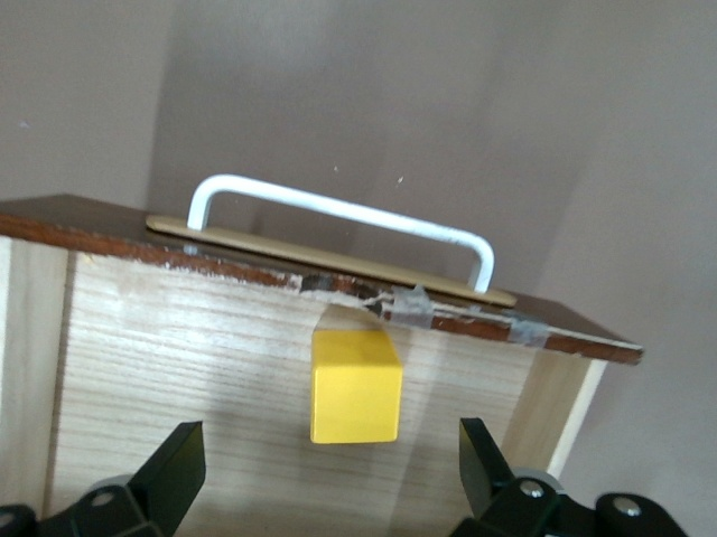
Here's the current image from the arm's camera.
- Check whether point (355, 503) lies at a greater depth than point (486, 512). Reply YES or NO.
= YES.
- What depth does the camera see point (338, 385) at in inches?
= 8.9
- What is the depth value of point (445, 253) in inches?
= 15.3
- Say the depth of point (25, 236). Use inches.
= 6.9
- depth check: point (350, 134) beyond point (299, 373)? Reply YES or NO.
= YES.
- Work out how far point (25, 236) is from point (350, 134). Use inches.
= 9.3
